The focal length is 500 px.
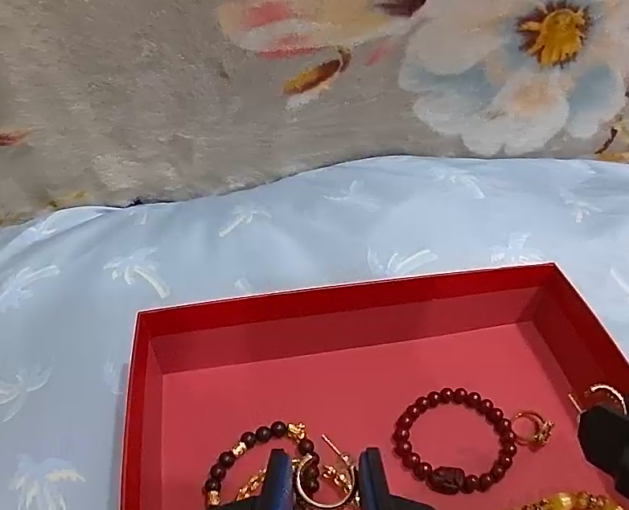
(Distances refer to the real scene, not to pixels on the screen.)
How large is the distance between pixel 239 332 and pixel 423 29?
0.850ft

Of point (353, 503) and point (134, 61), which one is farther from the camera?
point (134, 61)

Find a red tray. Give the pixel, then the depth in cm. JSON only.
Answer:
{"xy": [323, 304], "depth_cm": 26.0}

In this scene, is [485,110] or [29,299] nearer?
[29,299]

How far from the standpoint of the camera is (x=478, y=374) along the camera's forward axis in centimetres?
26.4

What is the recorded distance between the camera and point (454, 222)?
336 mm

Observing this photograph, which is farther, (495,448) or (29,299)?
(29,299)

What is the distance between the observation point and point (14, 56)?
301 millimetres

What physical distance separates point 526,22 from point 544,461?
0.318m

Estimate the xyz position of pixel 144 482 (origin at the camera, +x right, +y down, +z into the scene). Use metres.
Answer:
(-0.075, 0.096, 0.190)

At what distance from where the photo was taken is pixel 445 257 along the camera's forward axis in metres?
0.317

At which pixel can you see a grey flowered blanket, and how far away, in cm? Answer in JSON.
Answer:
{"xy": [162, 14], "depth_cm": 30.8}

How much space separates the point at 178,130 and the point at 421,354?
10.18 inches

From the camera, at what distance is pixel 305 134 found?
1.335ft

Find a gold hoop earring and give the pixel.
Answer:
(319, 491)

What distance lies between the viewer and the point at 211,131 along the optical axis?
0.391 m

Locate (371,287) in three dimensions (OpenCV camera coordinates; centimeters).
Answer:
(3.0, 1.7, 25.8)

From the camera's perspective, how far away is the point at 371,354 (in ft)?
0.912

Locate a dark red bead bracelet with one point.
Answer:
(450, 441)

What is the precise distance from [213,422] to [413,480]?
0.106m

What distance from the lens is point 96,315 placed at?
0.291 meters
